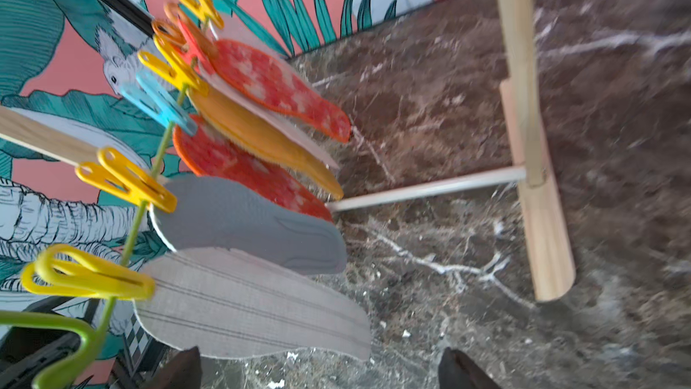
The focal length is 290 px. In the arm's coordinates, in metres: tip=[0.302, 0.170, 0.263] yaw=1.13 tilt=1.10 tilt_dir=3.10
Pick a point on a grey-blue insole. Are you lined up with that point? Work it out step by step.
Grey-blue insole: at (222, 216)
Where the gripper would land if lowered straight down: (477, 368)
Error right in the image ≈ -0.130 m
Error up in the image ≈ 0.101 m
Image right, in the arm's axes = (cos(yaw), sin(yaw)) = (cos(1.13), sin(1.13)) = (0.427, 0.904)
Image up, in the arm's axes = (-sin(yaw), cos(yaw)) = (-0.904, 0.427)
Move = error right × image right + error up × image up = -0.130 × (0.427, 0.904) + 0.101 × (-0.904, 0.427) = (-0.147, -0.074) m
Target = tip + move = (0.302, 0.170) + (-0.147, -0.074) = (0.155, 0.096) m
Length of the move = √((-0.147)² + (-0.074)²) = 0.165 m
Lined up (within 0.02 m)? 0.165 ≥ 0.02, so no
